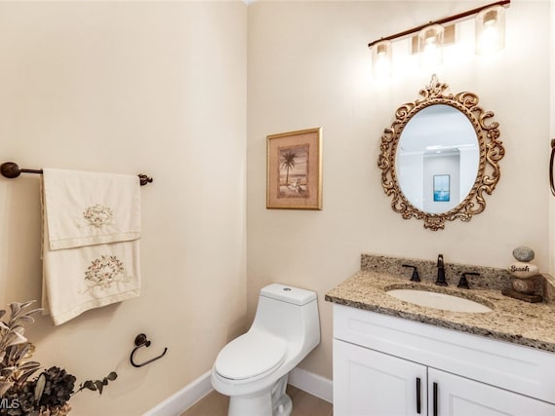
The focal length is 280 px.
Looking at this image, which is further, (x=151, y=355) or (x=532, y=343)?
(x=151, y=355)

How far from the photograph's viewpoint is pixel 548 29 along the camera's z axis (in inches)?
50.5

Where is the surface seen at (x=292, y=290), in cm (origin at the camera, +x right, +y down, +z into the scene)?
(9, 55, 187)

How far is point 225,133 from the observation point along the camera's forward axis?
1982 millimetres

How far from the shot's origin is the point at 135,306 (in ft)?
4.75

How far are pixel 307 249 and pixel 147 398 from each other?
1253 millimetres

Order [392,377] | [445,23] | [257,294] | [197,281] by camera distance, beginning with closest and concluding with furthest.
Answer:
[392,377] < [445,23] < [197,281] < [257,294]

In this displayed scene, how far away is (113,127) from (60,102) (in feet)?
0.75

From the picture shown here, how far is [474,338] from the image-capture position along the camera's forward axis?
101cm

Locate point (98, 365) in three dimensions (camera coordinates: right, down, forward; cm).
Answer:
(-85, 75, 130)

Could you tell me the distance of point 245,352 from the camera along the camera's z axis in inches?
61.3

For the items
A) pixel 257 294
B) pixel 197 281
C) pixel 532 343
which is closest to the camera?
pixel 532 343

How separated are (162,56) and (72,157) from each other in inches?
30.2

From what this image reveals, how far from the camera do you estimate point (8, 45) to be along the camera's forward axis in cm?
102

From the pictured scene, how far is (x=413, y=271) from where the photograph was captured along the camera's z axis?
1540mm

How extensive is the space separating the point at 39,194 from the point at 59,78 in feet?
1.64

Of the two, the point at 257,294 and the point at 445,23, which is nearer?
the point at 445,23

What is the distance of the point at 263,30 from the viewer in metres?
2.08

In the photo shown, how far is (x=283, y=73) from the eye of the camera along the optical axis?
78.1 inches

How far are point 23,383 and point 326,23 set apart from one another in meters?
2.31

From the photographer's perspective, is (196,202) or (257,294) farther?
(257,294)

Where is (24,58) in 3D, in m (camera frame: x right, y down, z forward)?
(-0.99, -0.59, 1.06)

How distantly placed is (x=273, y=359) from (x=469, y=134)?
1510mm
